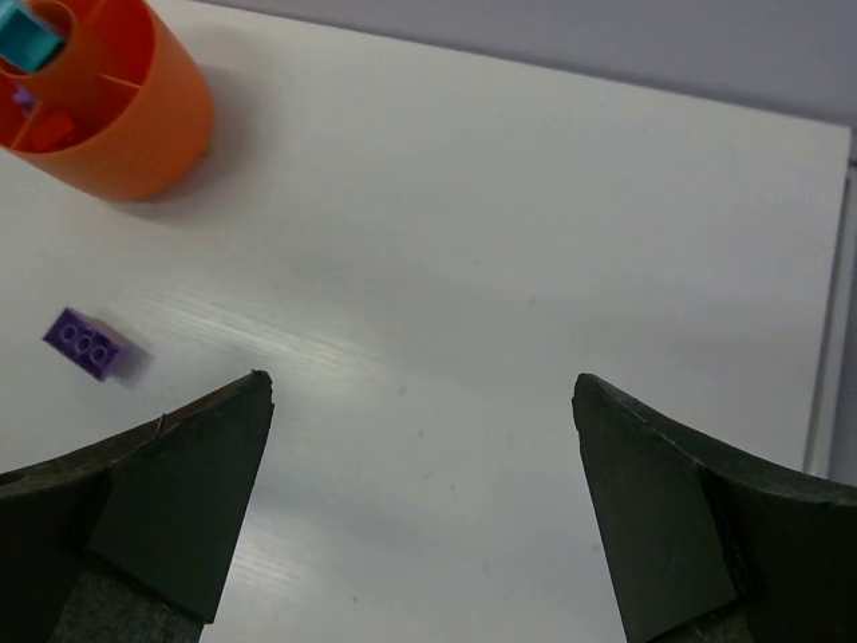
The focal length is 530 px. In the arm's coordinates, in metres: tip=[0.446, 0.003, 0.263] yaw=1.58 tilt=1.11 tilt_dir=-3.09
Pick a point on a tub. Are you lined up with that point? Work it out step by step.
Tub: pixel (127, 114)
Going straight down, the gripper lands at: (463, 423)
Offset right in the picture: about -0.224 m
Offset up in the picture: about 0.201 m
Picture right, in the arm's axes = (cos(yaw), sin(yaw)) = (cos(1.58), sin(1.58)) = (-0.009, 1.000)
Picture up, in the arm's axes = (-sin(yaw), cos(yaw)) = (-1.000, -0.009)
Move = offset right * picture right + offset up * picture up = -0.224 * (-0.009, 1.000) + 0.201 * (-1.000, -0.009) = (-0.199, -0.226) m
Goal = tip + move = (0.446, 0.003) + (-0.199, -0.226) = (0.247, -0.223) m
Length of the move = sqrt((-0.199)^2 + (-0.226)^2) = 0.301 m
Lined up (within 0.02 m)? 0.301 >= 0.02, so no
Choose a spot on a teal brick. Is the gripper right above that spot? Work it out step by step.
Teal brick: pixel (27, 32)
Going straight down, the gripper lands at: (463, 423)
Offset right in the picture: about -0.266 m
Offset up in the picture: about 0.232 m
Picture right, in the arm's axes = (cos(yaw), sin(yaw)) = (cos(1.58), sin(1.58)) = (-0.009, 1.000)
Picture up, in the arm's axes = (-sin(yaw), cos(yaw)) = (-1.000, -0.009)
Move = offset right * picture right + offset up * picture up = -0.266 * (-0.009, 1.000) + 0.232 * (-1.000, -0.009) = (-0.230, -0.268) m
Goal = tip + move = (0.446, 0.003) + (-0.230, -0.268) = (0.216, -0.265) m
Length of the move = sqrt((-0.230)^2 + (-0.268)^2) = 0.353 m
Lined up (within 0.02 m)? 0.353 >= 0.02, so no
